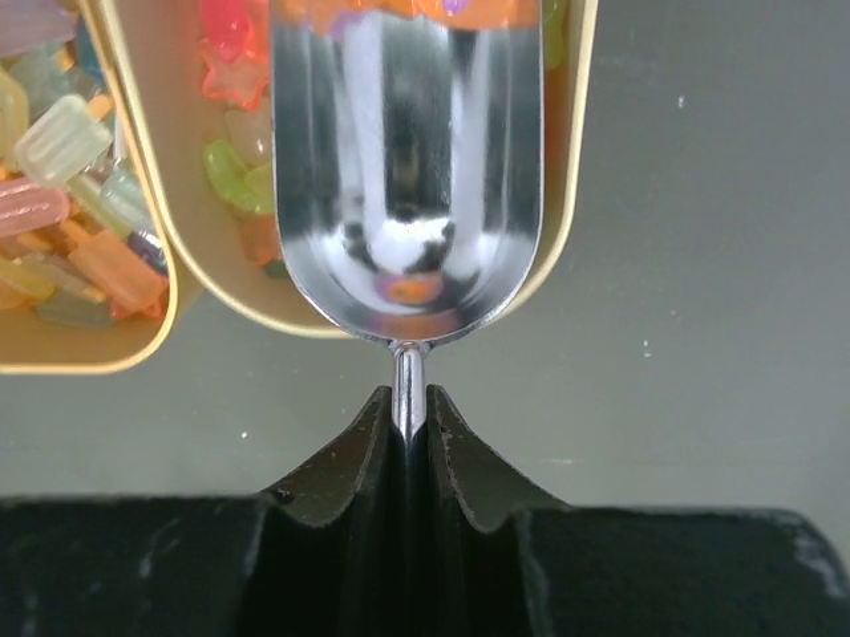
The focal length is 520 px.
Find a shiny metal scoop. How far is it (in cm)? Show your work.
Location: (408, 120)
Opposite edges: (279, 222), (541, 222)
Size in pixels = 541 − 279 = 262 px
Real size ≈ 5.9 cm
Distance from the camera = focal length × real size ÷ size in pixels = 520 × 5.9 ÷ 262 = 11.7 cm
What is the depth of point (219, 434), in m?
0.23
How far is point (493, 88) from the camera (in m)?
0.11
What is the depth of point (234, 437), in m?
0.23
